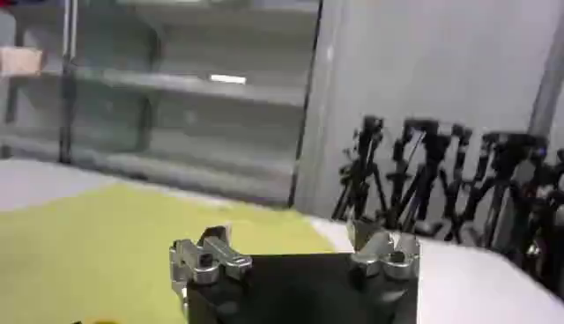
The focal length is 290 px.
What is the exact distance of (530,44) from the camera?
89.4cm

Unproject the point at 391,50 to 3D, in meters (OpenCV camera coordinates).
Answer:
(0.347, -0.382, 0.948)

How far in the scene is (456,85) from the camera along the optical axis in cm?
93.7

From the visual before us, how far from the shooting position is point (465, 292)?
319mm

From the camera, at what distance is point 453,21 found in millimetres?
923

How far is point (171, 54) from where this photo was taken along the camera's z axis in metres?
1.12

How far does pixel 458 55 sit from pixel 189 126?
3.127 ft

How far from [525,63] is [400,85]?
1.250 feet

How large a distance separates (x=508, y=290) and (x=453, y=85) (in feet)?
2.56

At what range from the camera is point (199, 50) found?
110.4 centimetres

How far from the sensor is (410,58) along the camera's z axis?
0.95m

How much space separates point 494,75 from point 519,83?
0.251ft

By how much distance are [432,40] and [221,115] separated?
0.76 m

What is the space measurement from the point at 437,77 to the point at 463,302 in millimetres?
832

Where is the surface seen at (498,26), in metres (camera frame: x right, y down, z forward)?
(0.668, -0.441, 0.905)

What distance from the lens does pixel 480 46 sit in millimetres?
919

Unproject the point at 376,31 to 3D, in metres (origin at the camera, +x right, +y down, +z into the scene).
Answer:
(0.296, -0.443, 0.942)

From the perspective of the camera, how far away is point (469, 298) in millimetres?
311
